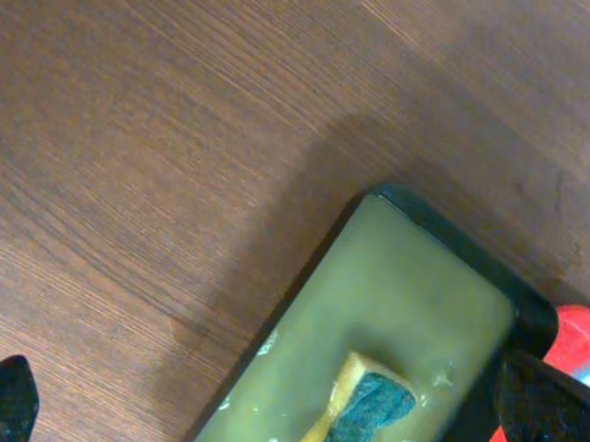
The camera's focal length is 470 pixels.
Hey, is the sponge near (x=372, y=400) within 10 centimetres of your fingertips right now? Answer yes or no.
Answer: No.
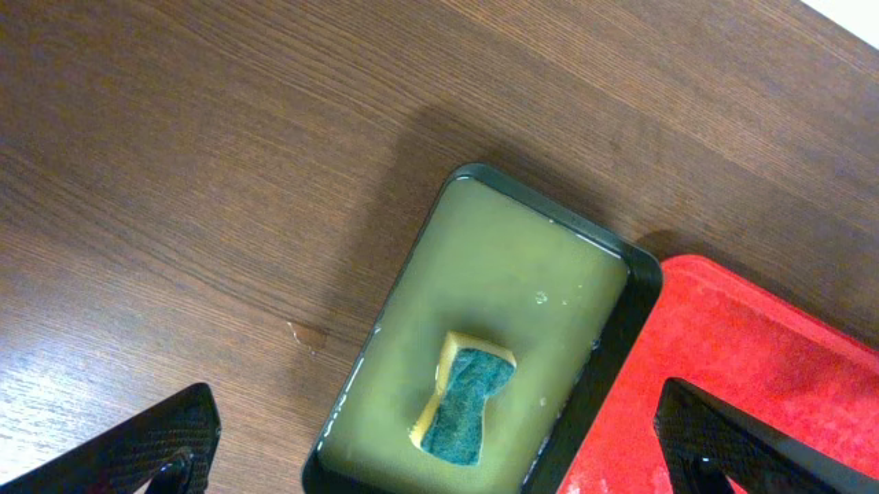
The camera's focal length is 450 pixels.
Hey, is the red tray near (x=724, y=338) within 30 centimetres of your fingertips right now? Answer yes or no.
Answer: No.
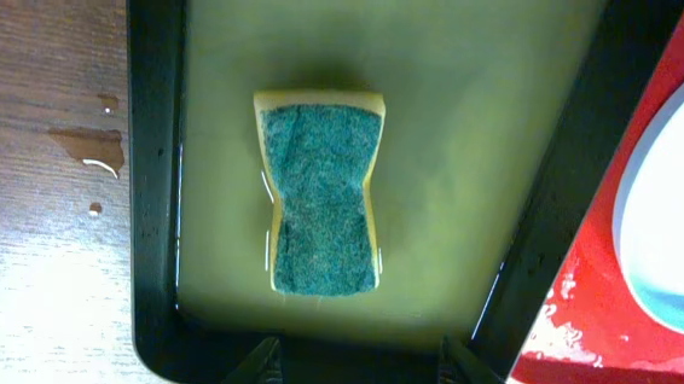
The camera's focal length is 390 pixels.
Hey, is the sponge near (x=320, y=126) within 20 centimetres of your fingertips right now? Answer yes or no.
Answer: Yes.
